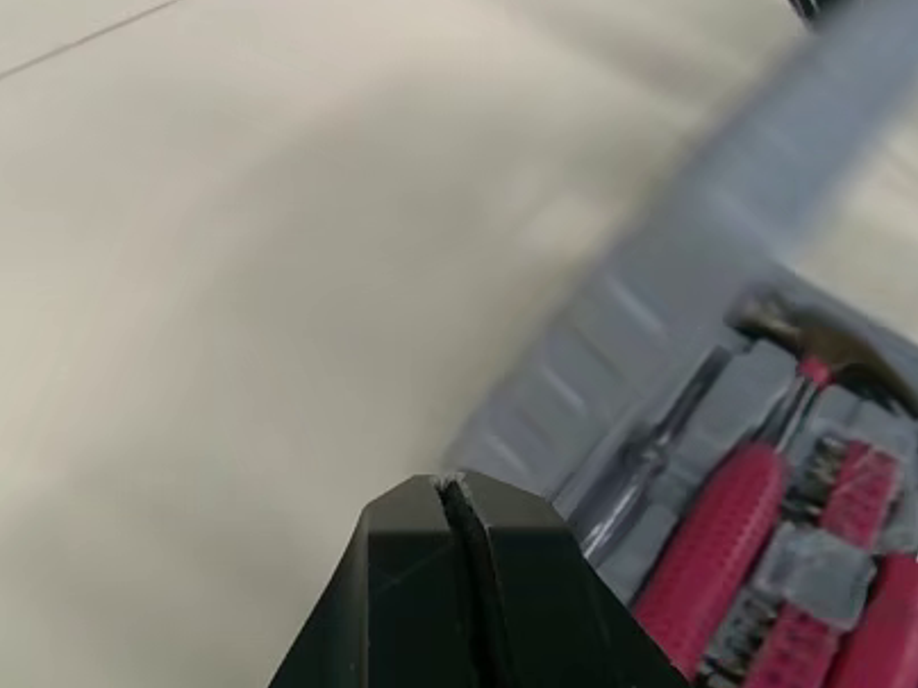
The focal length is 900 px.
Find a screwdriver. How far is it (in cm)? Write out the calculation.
Location: (689, 593)
Opposite edges: (702, 491), (770, 528)
Size in pixels = √((770 − 702)² + (528 − 491)²) = 77 px
Actual size ≈ 2.2 cm
Distance = focal length × actual size / size in pixels = 900 × 2.2 / 77 = 25.7 cm
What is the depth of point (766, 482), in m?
0.272
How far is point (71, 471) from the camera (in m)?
0.236
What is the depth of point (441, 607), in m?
0.067
